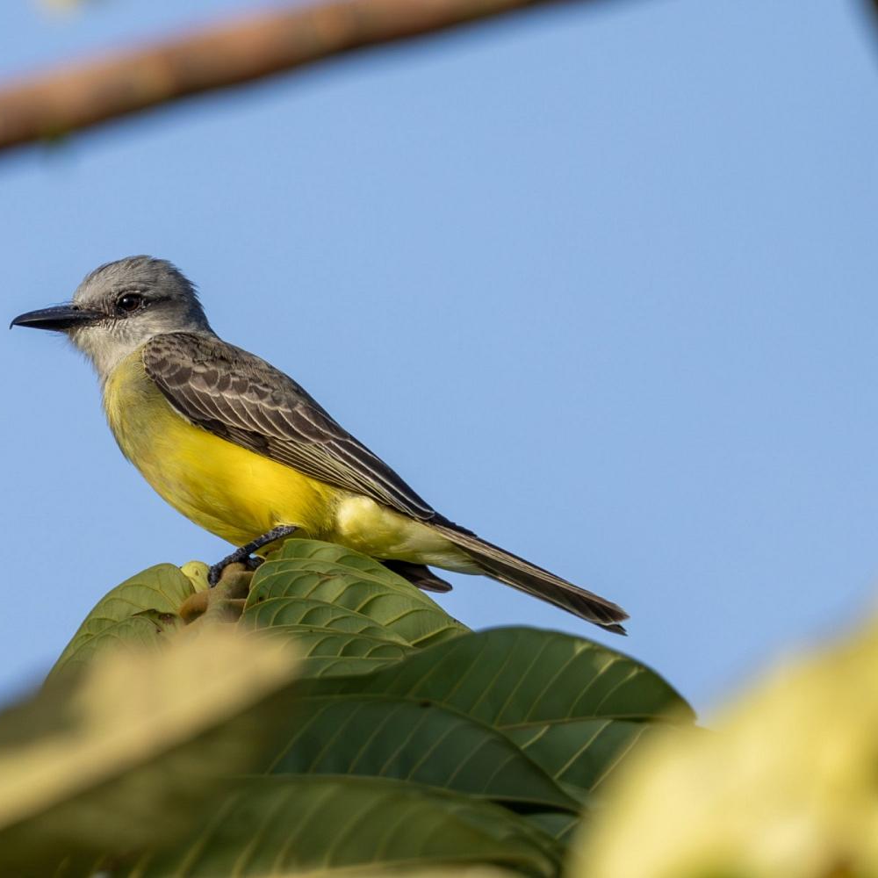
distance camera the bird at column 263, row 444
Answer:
63.3 cm
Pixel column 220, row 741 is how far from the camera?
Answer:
24.8 cm
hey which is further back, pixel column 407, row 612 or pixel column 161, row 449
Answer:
Pixel column 161, row 449
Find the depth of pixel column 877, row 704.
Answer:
23.8 cm
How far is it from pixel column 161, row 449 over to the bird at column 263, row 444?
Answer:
3.4 cm
